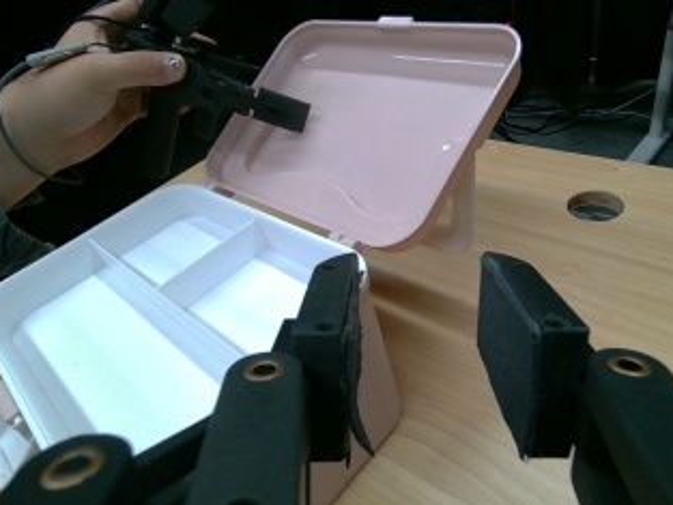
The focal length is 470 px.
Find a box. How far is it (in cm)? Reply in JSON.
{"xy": [121, 323], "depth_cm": 28.2}
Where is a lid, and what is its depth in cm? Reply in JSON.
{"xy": [407, 82], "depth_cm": 34.5}
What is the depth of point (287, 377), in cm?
6.5
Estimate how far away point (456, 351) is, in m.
0.346
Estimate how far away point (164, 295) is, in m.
0.259
